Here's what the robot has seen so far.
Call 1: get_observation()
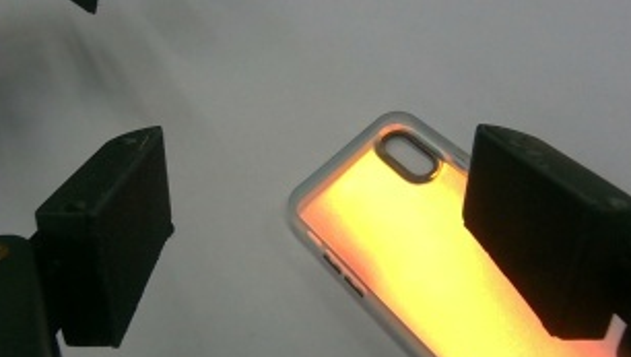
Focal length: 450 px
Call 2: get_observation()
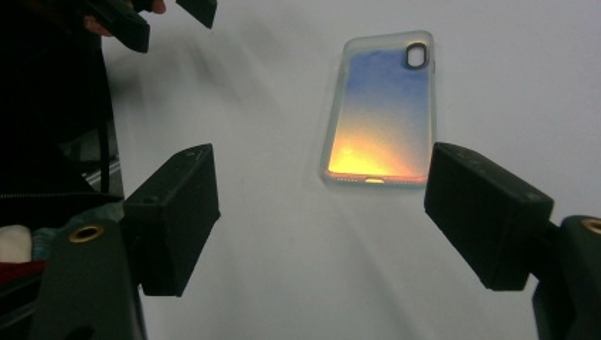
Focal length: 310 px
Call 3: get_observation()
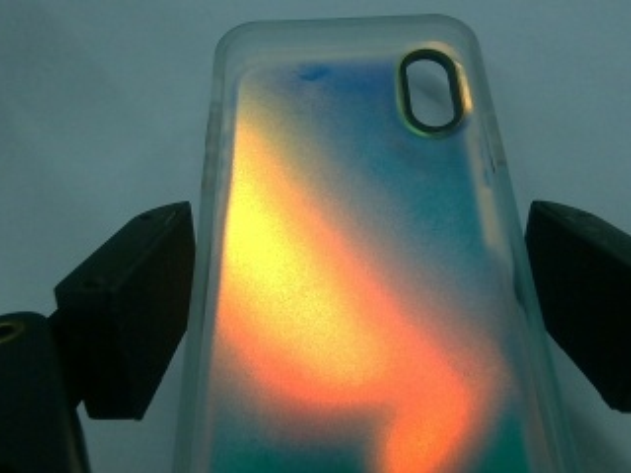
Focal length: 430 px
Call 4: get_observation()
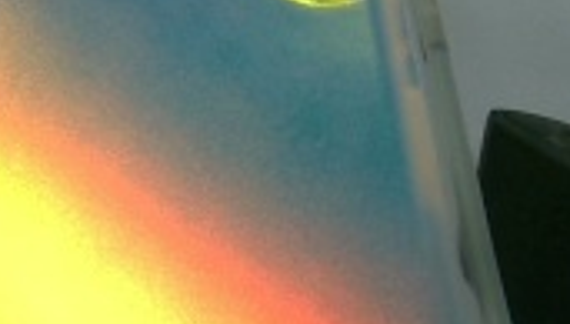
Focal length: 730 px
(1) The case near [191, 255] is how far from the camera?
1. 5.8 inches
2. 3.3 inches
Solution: 2
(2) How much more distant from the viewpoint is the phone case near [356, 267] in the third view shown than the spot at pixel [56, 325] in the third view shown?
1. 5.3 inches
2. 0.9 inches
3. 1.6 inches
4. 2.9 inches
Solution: 2
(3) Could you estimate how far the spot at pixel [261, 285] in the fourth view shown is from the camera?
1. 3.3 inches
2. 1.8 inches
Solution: 1
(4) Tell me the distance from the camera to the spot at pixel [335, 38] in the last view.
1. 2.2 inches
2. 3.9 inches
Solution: 2
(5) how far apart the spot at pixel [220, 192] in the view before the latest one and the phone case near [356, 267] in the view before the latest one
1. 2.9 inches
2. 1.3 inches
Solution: 2
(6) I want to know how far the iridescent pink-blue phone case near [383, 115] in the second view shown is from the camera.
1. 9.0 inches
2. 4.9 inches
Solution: 1
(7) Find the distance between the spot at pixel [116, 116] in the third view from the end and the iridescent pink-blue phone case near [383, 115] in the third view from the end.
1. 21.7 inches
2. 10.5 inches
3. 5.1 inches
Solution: 2
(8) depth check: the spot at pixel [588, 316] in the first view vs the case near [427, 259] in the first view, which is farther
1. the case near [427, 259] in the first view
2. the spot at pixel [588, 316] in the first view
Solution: 1
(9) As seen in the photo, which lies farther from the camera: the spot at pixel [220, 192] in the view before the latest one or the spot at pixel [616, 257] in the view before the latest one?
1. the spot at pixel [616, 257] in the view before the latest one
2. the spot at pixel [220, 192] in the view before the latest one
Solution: 2
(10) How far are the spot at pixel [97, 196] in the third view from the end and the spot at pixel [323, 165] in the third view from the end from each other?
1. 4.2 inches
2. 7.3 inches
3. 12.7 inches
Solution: 3
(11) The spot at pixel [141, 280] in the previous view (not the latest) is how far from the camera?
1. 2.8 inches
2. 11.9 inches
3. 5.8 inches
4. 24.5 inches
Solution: 1
